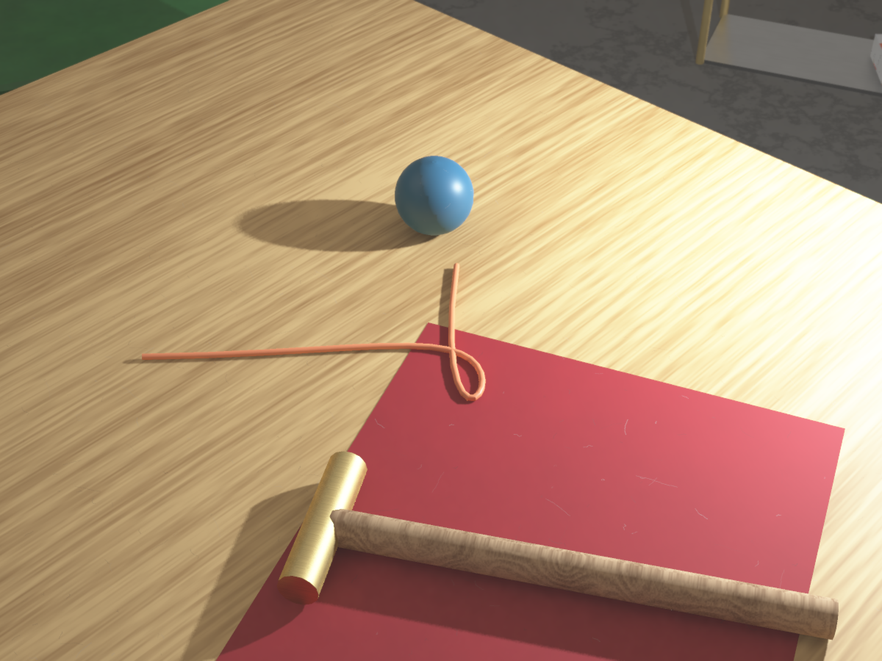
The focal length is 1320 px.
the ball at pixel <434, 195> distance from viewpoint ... 1.077 m.
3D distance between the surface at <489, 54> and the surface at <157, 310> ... 0.505 m.
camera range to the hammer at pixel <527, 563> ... 0.818 m.
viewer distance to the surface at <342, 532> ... 0.839 m.
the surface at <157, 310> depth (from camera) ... 1.043 m.
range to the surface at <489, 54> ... 1.371 m.
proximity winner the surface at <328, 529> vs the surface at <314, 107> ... The surface at <328, 529>.
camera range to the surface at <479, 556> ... 0.823 m.
